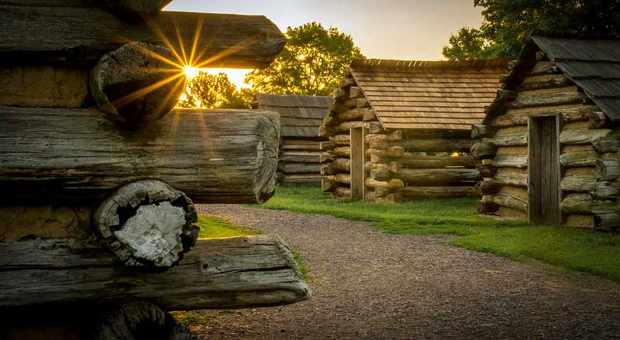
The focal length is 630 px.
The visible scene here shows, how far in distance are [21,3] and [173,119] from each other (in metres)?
1.05

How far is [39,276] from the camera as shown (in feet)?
11.4

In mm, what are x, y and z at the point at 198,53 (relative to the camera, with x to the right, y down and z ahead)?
(-664, -689, 3732)

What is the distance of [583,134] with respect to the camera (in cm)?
1143

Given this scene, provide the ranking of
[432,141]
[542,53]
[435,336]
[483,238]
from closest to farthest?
[435,336] < [483,238] < [542,53] < [432,141]

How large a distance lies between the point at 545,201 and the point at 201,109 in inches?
419

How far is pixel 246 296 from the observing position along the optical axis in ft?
12.6

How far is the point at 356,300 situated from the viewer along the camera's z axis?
6527 millimetres

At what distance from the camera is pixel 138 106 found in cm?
339

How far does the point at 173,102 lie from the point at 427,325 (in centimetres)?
325

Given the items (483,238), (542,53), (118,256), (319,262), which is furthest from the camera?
(542,53)

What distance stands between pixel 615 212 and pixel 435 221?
3.35m

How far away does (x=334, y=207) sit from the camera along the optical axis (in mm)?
16484

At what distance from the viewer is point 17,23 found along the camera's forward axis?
138 inches

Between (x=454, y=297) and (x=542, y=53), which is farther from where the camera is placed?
(x=542, y=53)

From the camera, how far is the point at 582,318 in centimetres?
578

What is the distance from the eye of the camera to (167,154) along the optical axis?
365 cm

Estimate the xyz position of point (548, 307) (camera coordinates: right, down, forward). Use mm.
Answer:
(2338, 1353, 6176)

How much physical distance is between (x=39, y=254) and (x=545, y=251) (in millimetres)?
7548

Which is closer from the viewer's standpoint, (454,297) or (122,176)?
(122,176)

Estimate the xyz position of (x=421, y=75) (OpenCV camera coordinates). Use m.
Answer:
(3.50, -2.95, 19.67)

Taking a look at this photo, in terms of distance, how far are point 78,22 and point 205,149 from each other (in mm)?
1004

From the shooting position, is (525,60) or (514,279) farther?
(525,60)
